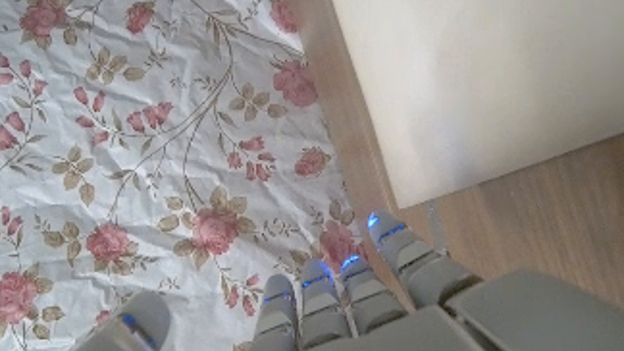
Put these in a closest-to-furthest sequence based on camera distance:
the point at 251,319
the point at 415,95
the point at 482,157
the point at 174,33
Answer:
the point at 482,157 < the point at 415,95 < the point at 251,319 < the point at 174,33

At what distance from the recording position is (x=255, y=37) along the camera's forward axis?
590 mm

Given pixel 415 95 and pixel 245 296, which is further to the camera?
pixel 245 296

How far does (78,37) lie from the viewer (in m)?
0.56

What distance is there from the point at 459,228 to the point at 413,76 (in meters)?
0.08

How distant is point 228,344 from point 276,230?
0.14 metres

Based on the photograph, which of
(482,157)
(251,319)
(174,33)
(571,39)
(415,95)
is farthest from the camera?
(174,33)

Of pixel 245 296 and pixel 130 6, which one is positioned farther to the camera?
pixel 130 6

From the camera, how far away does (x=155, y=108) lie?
1.786 ft

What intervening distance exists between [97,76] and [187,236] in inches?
8.50

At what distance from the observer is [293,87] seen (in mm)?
576

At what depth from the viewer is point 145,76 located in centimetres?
55.2

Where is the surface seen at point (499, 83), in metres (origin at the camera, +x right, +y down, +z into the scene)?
(0.072, -0.031, 0.171)

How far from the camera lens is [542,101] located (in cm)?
15.1

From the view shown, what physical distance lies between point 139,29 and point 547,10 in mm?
534

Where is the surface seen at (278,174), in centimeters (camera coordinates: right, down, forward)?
(-4.3, 0.1, 54.6)

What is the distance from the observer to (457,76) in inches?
7.82

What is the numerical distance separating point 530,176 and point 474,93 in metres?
0.04

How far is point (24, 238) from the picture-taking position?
19.56 inches

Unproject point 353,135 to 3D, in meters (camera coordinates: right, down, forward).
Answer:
(0.042, -0.035, 0.450)

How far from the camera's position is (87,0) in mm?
580

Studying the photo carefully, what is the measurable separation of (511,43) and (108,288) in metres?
0.48
